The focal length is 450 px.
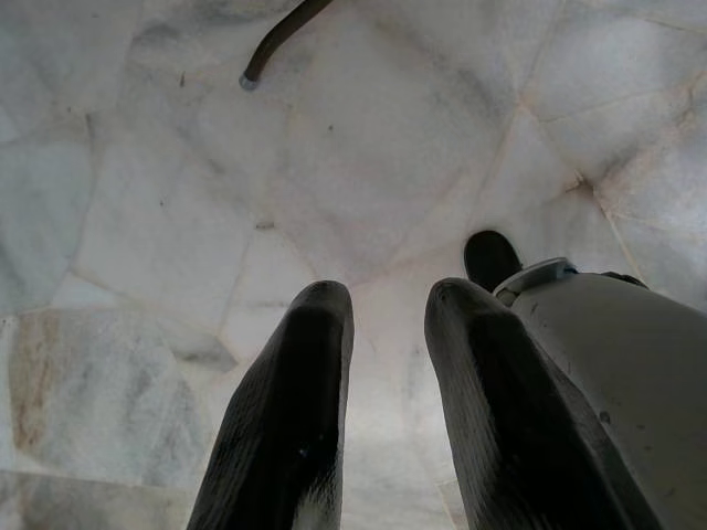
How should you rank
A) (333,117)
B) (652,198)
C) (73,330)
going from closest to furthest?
1. (652,198)
2. (333,117)
3. (73,330)

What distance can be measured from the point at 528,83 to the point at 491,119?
6.9 centimetres

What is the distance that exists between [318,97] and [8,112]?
65.8 centimetres

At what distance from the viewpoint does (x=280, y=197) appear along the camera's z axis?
71.7 centimetres

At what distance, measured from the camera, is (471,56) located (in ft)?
2.086

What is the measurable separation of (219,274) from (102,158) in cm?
32.7

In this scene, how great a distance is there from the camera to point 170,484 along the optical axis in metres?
0.802

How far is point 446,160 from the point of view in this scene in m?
0.651

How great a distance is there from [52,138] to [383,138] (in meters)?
0.656

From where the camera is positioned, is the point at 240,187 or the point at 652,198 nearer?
the point at 652,198

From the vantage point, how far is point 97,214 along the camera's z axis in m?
0.828

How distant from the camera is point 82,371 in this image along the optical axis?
0.844 metres

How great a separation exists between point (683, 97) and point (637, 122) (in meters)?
0.059

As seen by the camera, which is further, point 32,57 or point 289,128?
point 32,57

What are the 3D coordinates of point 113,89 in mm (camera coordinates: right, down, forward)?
(-444, -319, 811)

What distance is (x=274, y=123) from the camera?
2.337ft

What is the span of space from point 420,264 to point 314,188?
20.3cm

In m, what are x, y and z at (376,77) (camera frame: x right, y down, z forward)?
(0.029, -0.280, 0.670)

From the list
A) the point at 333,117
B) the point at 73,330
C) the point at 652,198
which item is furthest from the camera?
the point at 73,330

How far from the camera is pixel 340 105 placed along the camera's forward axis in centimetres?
68.4

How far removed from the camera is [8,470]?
901 mm

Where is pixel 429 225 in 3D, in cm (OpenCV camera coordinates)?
(10.7, -5.7, 66.1)
